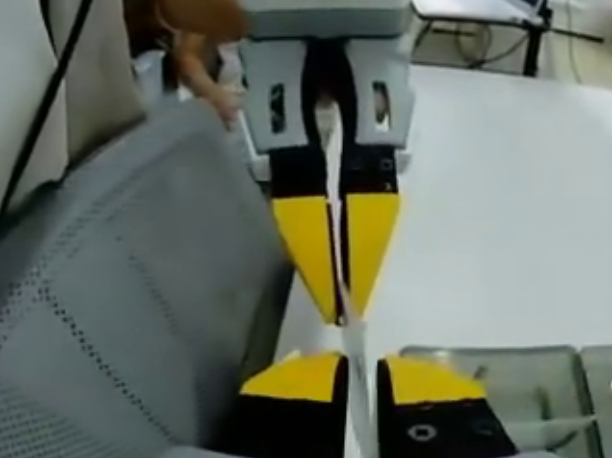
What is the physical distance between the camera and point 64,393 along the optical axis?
17.4 centimetres

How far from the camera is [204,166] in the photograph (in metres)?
0.28

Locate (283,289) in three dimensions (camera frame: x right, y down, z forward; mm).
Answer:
(-19, 52, 346)

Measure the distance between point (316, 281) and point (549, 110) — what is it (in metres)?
0.61

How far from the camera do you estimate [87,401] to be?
18.3 cm

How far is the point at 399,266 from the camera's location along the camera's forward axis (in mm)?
339

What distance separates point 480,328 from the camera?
284 millimetres

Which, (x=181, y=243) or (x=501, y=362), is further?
(x=181, y=243)

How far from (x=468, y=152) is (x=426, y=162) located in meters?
0.06

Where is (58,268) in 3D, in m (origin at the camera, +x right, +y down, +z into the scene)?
(-0.133, 0.025, 0.190)

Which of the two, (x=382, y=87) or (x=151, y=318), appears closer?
(x=382, y=87)

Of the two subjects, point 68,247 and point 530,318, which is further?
point 530,318

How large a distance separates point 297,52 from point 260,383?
14.3 centimetres

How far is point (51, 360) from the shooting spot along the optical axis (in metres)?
0.17

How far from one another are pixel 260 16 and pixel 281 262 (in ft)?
0.73

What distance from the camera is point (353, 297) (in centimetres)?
14.1

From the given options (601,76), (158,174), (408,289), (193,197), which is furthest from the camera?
(601,76)

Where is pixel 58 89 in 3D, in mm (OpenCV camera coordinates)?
(-134, -67, 178)

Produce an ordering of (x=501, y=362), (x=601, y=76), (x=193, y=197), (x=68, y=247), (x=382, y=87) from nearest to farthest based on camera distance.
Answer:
(x=382, y=87)
(x=68, y=247)
(x=501, y=362)
(x=193, y=197)
(x=601, y=76)

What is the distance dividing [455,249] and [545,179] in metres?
0.18

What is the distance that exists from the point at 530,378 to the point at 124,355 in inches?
10.06

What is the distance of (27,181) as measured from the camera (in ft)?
0.58

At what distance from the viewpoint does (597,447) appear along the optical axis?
6.38 inches
